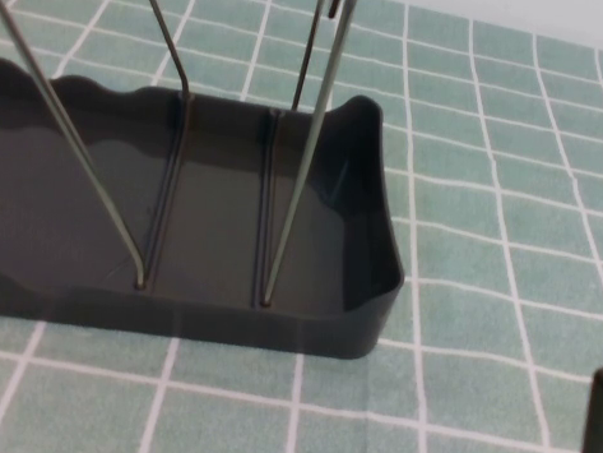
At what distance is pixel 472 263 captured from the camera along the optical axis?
494mm

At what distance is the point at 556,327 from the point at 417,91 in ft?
0.790

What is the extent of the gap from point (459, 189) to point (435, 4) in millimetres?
273

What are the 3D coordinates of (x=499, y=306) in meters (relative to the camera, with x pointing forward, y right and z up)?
(0.472, 0.122, -0.049)

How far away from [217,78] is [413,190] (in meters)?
0.175

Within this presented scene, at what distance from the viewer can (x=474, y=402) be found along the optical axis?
0.416 metres

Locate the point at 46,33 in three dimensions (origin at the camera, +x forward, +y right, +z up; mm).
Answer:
(573, -185, 140)

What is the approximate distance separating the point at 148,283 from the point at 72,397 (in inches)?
3.36

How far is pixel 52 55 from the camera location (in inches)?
21.83

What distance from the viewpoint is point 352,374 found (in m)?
0.412

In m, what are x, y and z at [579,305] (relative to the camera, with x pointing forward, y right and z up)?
(0.488, 0.177, -0.050)

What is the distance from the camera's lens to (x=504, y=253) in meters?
0.509

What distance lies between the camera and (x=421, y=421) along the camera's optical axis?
40.0cm

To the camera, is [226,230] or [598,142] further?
[598,142]

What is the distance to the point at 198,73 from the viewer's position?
0.585 metres

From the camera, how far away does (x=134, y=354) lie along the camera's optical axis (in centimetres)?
39.3

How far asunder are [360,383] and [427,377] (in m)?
0.040

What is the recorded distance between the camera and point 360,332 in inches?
15.96

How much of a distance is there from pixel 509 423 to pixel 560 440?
0.094ft

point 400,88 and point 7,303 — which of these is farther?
point 400,88

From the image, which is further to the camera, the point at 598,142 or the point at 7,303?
the point at 598,142
